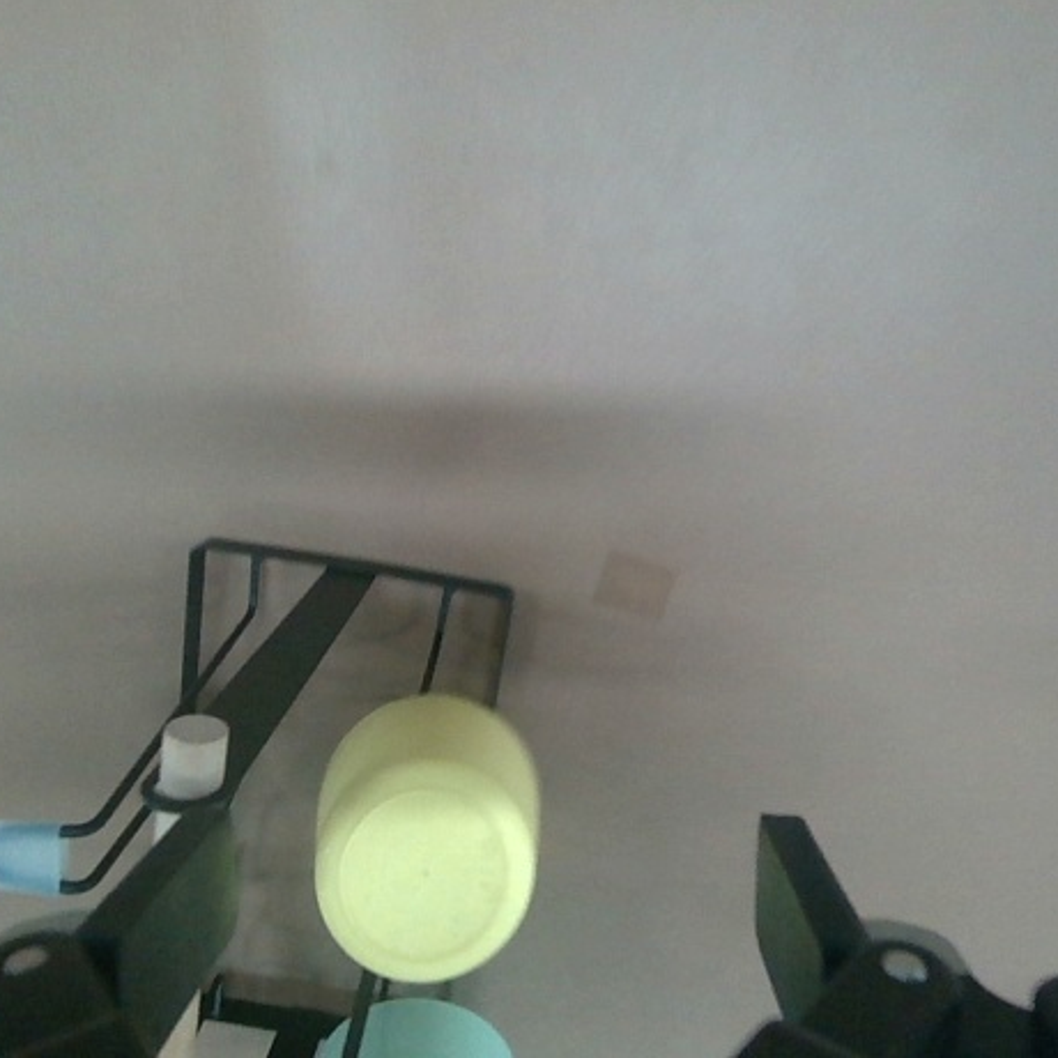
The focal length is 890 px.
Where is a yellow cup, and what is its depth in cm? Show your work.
Location: (426, 838)
Edges: (316, 838), (539, 838)
Size in the image = 539 − 316 = 223 px
Real size ≈ 5.8 cm
Depth = focal length × real size / size in the image = 890 × 5.8 / 223 = 23.1 cm
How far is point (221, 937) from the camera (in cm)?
14.6
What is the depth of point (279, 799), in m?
0.390
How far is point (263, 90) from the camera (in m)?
0.326
